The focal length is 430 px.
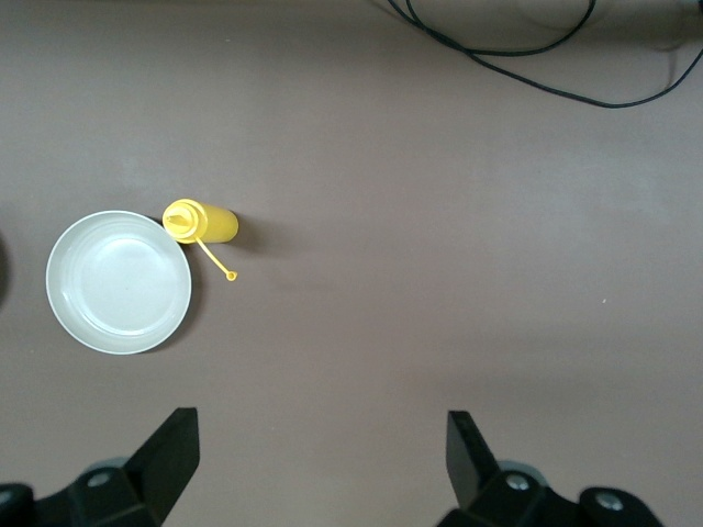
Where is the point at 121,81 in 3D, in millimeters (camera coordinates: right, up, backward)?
(-321, 253, -581)

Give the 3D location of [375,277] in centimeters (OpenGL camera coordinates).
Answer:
(2.9, -1.7, -59.7)

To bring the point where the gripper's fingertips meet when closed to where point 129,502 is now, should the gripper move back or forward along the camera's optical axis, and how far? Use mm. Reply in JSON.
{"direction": "back", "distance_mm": 65}

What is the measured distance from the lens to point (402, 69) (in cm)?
57.9

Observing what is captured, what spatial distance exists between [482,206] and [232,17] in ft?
1.415

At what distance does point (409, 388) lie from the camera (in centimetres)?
60.8

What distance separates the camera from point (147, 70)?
0.579 m

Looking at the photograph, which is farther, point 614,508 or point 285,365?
point 285,365

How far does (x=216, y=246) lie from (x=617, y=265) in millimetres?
566

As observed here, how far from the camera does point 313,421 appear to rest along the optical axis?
2.006 feet

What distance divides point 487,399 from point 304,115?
1.561 ft

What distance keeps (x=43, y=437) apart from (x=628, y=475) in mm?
858

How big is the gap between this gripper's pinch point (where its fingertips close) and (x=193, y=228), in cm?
33.9

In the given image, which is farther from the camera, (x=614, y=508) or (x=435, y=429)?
(x=435, y=429)

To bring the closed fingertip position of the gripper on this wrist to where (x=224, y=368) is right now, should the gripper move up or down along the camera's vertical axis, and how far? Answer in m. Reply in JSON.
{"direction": "down", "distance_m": 0.088}

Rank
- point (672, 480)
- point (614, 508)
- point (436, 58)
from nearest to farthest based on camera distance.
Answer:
1. point (614, 508)
2. point (436, 58)
3. point (672, 480)

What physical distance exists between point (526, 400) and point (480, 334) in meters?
0.119

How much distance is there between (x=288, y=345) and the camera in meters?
0.604

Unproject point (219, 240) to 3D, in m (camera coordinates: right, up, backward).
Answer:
(-0.172, 0.031, -0.540)

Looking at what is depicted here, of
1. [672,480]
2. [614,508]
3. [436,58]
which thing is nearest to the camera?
[614,508]

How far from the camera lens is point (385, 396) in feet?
1.998

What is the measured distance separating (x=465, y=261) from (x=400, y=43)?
31.3 centimetres

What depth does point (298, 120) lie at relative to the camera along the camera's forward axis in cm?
58.3

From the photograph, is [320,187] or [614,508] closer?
[614,508]

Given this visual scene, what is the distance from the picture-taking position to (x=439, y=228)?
59.3 centimetres

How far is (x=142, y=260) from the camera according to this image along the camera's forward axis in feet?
1.937

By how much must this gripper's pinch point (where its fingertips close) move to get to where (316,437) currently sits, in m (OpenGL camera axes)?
(-0.043, -0.190, -0.449)
